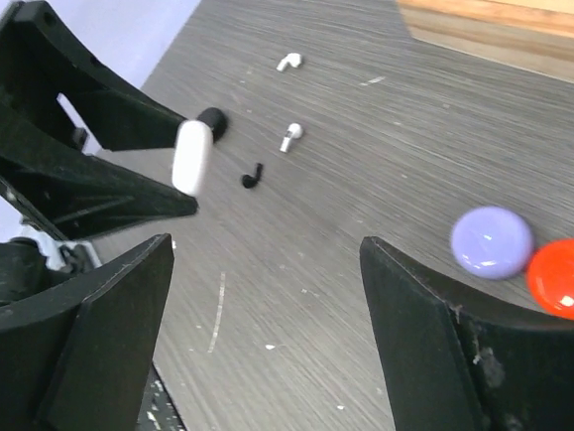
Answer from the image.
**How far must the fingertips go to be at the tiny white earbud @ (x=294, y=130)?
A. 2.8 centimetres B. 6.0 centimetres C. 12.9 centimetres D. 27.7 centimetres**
D

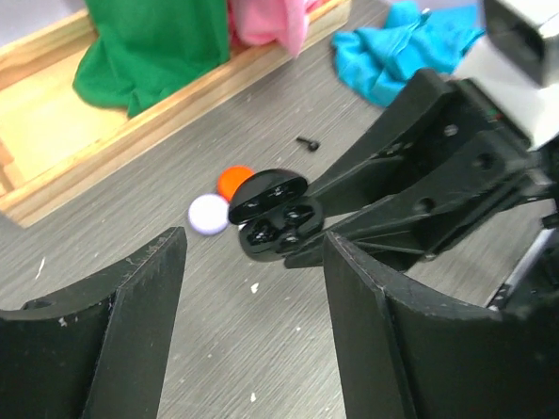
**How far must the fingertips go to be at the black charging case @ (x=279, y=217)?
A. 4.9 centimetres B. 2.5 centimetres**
A

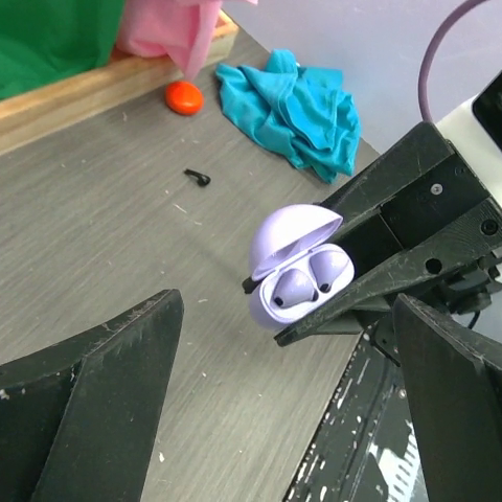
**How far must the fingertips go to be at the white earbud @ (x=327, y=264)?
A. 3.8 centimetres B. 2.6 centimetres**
B

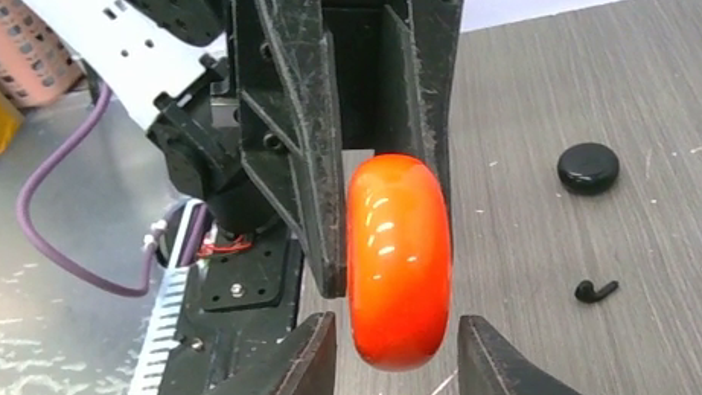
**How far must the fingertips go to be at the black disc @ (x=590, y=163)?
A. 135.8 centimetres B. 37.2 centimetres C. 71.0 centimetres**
B

